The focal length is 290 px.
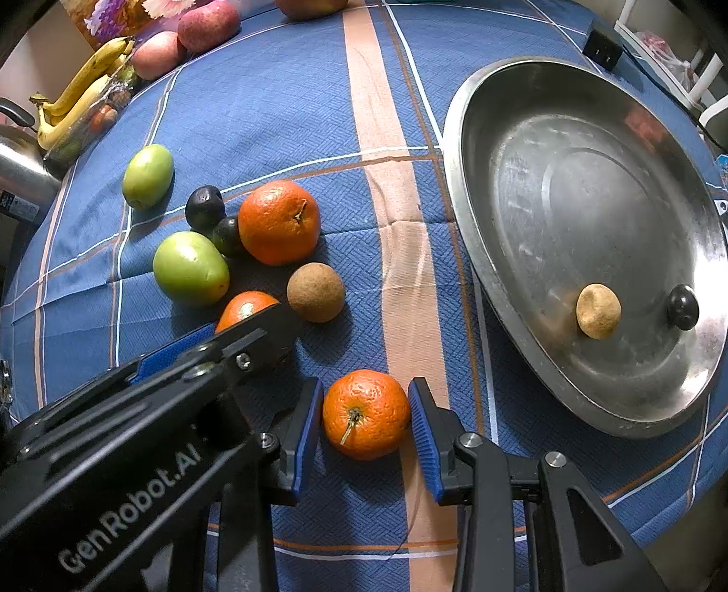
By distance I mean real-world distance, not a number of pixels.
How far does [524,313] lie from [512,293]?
0.011 meters

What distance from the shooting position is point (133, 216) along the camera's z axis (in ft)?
0.572

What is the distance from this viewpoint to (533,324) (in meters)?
0.118

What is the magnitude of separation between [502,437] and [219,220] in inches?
7.47

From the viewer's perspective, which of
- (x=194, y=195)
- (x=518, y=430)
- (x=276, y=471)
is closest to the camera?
(x=276, y=471)

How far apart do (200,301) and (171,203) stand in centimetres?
9.9

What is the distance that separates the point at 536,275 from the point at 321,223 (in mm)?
112

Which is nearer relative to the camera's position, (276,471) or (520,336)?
(276,471)

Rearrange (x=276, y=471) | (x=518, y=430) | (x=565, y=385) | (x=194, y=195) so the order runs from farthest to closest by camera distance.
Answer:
(x=194, y=195) → (x=518, y=430) → (x=565, y=385) → (x=276, y=471)

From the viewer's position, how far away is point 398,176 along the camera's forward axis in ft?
0.474

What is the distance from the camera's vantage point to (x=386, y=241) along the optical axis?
140 millimetres

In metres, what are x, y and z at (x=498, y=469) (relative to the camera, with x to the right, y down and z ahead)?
(0.035, 0.044, 0.060)

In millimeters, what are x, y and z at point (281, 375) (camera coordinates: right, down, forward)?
(-40, 39, 135)

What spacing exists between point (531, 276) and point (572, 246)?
35 mm

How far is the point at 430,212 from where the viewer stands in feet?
0.459

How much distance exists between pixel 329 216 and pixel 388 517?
6.13 inches

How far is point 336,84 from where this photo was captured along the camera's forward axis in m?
0.163

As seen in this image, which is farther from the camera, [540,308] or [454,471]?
[540,308]

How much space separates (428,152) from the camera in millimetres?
146

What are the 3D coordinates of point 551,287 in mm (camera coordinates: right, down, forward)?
(94, -5, 126)

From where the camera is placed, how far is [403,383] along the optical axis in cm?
12.7

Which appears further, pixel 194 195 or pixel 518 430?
pixel 194 195

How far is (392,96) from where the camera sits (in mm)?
156
